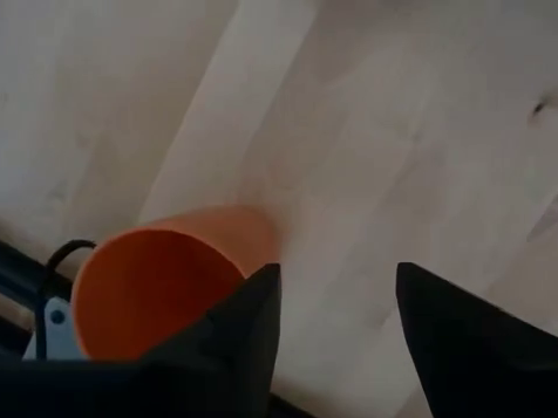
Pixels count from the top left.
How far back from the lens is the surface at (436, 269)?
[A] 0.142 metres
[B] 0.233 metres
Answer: B
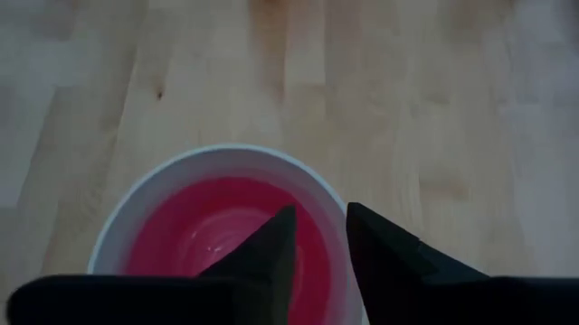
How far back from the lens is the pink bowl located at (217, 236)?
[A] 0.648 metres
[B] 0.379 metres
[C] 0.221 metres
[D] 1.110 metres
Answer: C
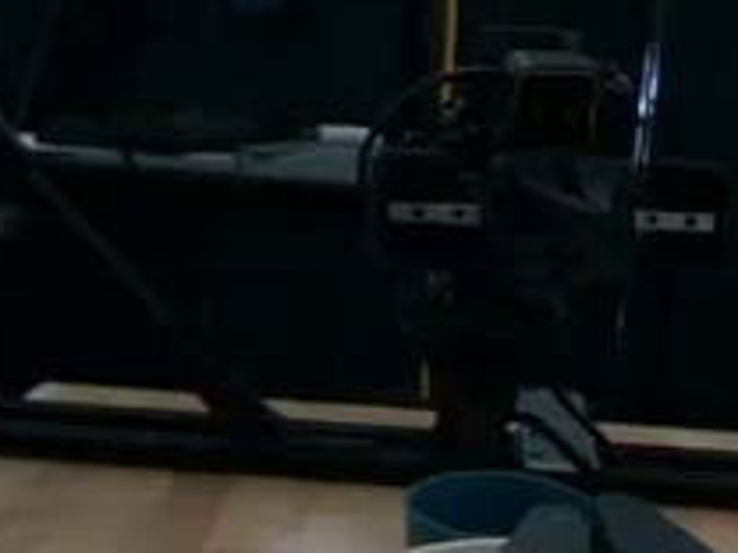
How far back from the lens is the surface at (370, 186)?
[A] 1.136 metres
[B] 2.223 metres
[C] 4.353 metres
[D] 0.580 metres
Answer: D
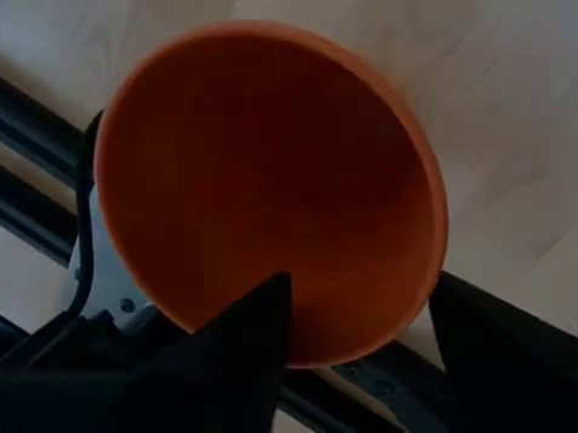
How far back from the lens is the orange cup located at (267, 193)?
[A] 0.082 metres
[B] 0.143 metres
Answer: B
